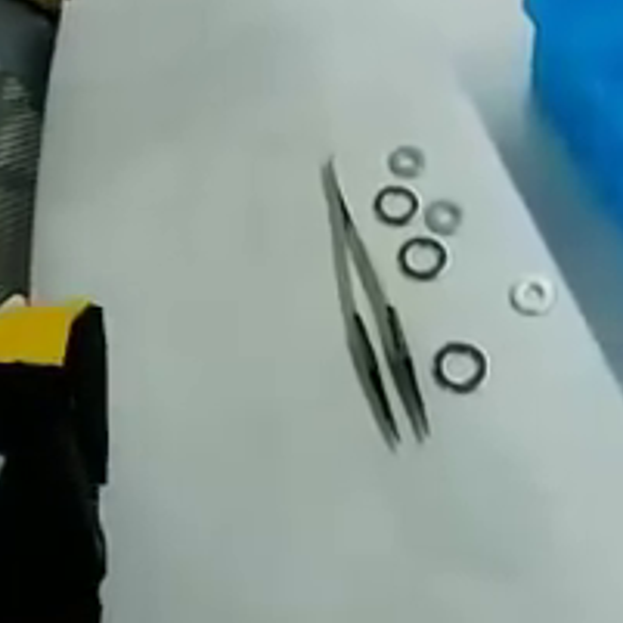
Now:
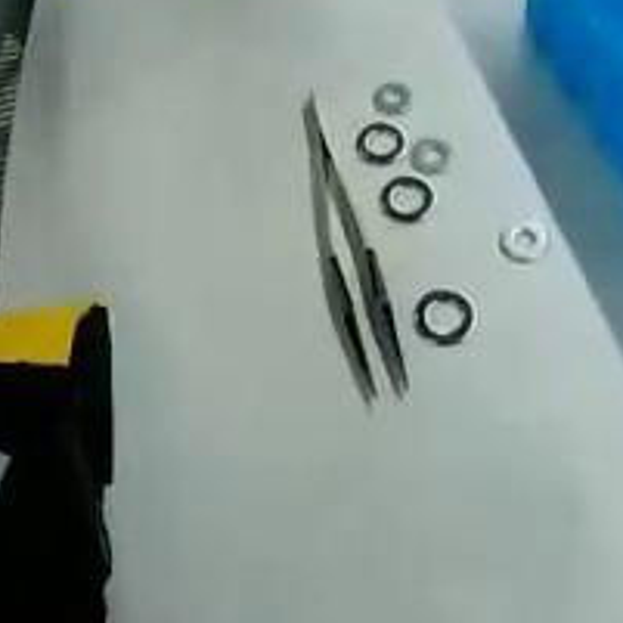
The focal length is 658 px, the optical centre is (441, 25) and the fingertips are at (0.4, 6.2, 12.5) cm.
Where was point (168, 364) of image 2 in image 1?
[183, 404]
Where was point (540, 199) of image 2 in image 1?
[547, 256]
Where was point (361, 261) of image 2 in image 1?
[382, 318]
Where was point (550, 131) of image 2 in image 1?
[556, 192]
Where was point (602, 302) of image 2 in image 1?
[607, 351]
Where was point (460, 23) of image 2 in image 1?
[469, 90]
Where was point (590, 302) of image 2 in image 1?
[595, 351]
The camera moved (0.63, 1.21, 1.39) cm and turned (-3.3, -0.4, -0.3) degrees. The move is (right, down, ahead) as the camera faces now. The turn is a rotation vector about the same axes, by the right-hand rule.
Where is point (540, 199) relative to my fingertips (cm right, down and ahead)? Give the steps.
Match in image 1: (547, 256)
Lens distortion: too large to triangulate
Depth by eye: about 22.4 cm
Right of the camera: about 3.5 cm
Down from the camera: about 6.1 cm
Offset = (right, down, depth) - fingertips = (3.5, 6.1, 22.4) - (0.4, 6.2, 12.5) = (3.1, -0.1, 9.9) cm
Would closing now pinch that exact spot? no
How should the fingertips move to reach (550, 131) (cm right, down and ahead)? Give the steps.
Match in image 1: (556, 192)
Lens distortion: too large to triangulate
Depth by eye: about 24.7 cm
Right of the camera = (x - centre x) * depth / focal length = (550 - 441) * 24.7 / 658 = 4.1 cm
Down from the camera = (y - centre y) * depth / focal length = (131 - 25) * 24.7 / 658 = 4.0 cm
Offset = (right, down, depth) - fingertips = (4.1, 4.0, 24.7) - (0.4, 6.2, 12.5) = (3.7, -2.2, 12.2) cm
Would closing now pinch that exact spot? no
